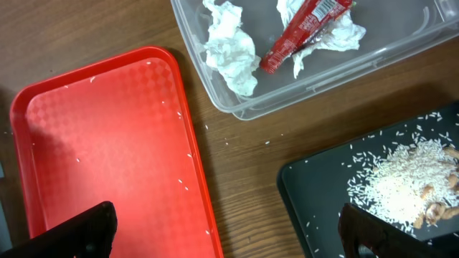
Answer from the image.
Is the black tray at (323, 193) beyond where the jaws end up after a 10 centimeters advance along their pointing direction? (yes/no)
Yes.
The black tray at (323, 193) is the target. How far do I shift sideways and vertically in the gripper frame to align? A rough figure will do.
13 centimeters right, then 14 centimeters down.
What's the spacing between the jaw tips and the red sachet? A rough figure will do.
approx 27 centimeters
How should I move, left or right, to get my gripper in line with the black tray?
Right!
